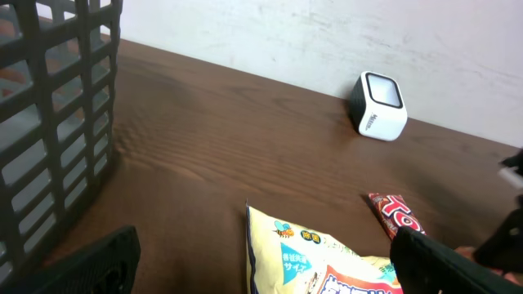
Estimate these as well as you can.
Input: What's the distance to the snack bag near (300, 261) from the camera position? Roughly is fine.
Output: 0.20 metres
Input: Would a 0.1 metres advance of the TCP along its approach vector fall short of the basket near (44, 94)? Return a boolean.
Output: False
Input: The snack bag near (300, 261): left or right of the hand?
Output: Right
Input: How far should you strafe to line up with the basket? Roughly is fine.
Output: 0.11 metres to the left
